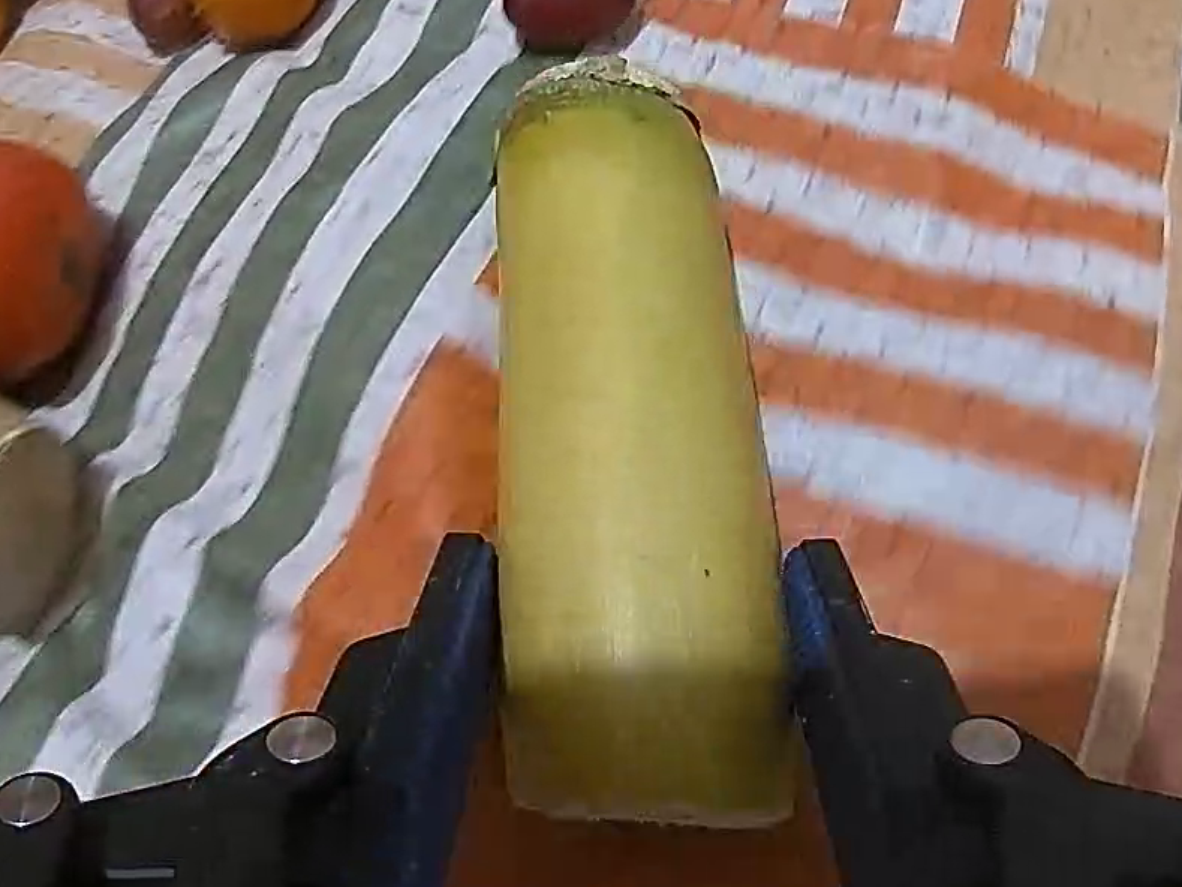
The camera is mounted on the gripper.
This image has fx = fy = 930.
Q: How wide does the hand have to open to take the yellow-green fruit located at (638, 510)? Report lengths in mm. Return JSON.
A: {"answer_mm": 34}
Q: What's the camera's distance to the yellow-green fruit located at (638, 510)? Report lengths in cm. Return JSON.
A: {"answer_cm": 10.9}
